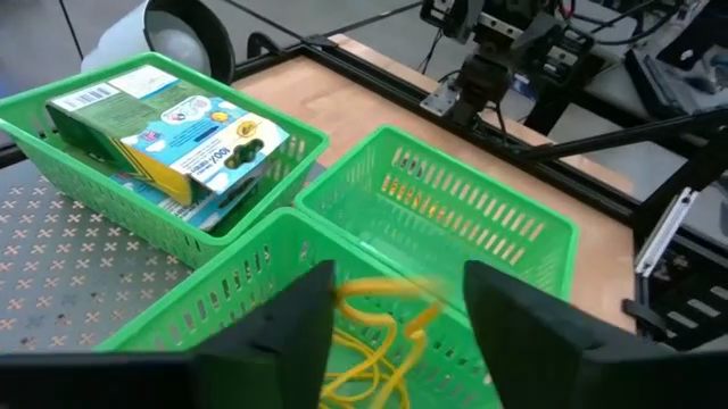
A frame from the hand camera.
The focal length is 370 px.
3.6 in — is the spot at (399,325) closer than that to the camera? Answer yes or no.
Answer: No
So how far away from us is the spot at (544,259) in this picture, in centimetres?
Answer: 24.8 cm
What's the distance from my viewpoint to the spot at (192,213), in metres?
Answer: 0.201 m
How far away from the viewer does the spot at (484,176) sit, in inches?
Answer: 10.1 in
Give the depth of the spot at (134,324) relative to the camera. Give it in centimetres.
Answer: 13.4 cm
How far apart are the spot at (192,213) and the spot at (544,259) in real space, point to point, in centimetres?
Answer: 22.3 cm
